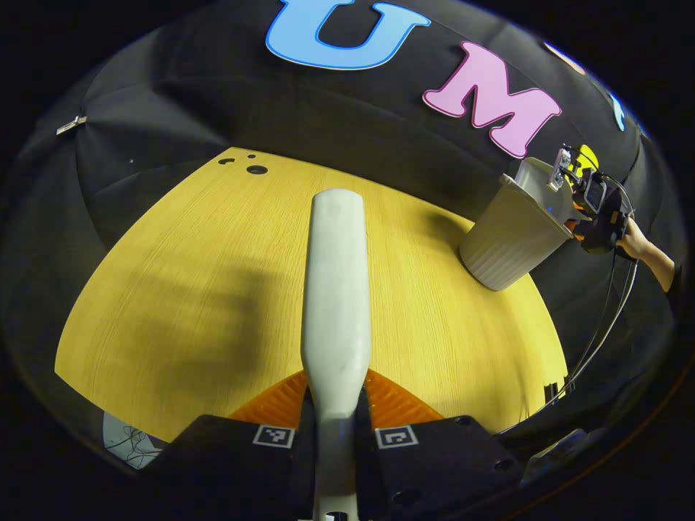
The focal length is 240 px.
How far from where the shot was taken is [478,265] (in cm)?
49.5

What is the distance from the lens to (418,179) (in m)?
0.640

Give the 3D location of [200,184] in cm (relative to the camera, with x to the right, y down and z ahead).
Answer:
(-31.9, -19.3, 41.0)

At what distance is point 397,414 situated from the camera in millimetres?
81

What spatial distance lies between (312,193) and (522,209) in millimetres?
473

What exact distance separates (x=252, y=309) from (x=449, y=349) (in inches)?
12.10

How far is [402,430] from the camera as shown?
6.3 cm

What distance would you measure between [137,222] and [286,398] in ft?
1.360

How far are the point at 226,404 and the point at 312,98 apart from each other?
2.248 feet

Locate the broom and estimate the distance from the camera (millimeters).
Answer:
(337, 289), 112 millimeters

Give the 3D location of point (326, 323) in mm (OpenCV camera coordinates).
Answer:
(-10, 33, 104)

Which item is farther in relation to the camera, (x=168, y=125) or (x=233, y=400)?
(x=168, y=125)

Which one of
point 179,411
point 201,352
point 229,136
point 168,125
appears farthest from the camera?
point 229,136

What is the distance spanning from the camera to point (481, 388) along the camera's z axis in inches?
11.16

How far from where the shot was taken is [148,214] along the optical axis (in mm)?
297

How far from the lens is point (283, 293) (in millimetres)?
303

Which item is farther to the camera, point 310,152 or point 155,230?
point 310,152

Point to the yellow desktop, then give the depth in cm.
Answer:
(188, 289), 24.8 cm

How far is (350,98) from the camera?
43.7 cm
